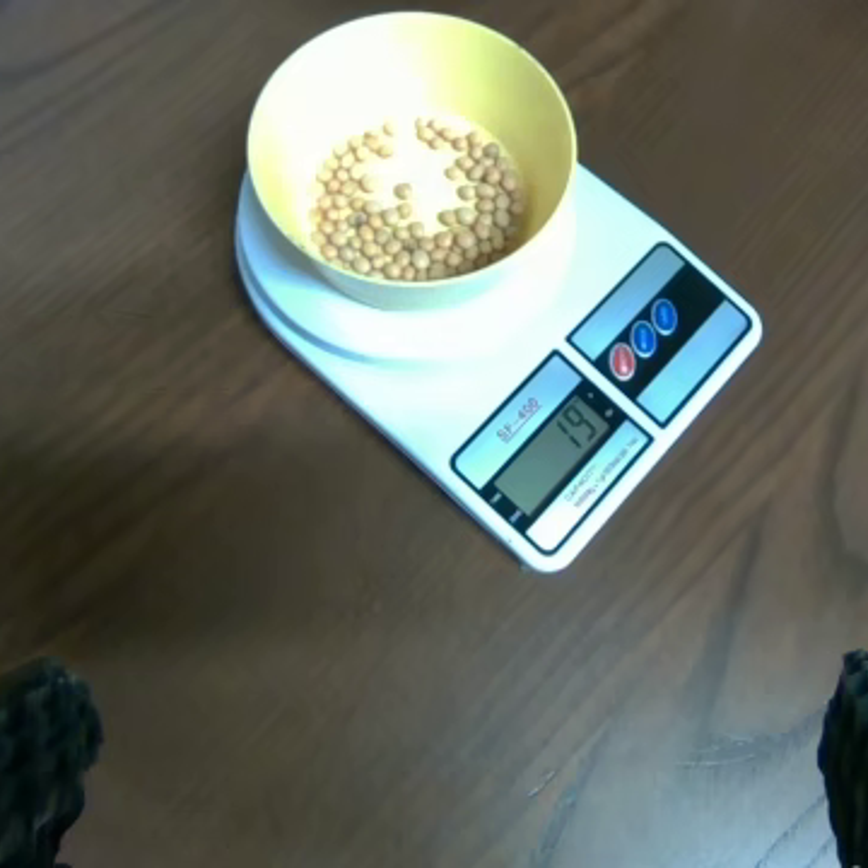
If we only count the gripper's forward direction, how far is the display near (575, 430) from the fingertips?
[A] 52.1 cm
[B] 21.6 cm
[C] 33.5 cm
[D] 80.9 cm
B
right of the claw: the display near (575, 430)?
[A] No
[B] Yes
B
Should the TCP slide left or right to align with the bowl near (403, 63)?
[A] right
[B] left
B
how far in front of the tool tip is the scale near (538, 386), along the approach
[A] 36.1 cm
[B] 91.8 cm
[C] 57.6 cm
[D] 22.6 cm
D
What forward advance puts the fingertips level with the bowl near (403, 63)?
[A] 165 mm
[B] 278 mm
B
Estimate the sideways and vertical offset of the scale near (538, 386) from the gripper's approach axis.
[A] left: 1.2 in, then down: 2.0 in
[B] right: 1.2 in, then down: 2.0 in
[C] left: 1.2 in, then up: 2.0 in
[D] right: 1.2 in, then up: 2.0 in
B
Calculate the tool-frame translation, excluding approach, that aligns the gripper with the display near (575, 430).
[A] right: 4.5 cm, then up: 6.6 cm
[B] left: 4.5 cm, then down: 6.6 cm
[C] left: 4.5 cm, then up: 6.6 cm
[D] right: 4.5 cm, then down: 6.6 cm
D
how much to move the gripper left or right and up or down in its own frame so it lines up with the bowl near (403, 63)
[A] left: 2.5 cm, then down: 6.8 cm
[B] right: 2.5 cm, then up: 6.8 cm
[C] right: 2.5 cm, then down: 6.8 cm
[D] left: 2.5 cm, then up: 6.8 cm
D
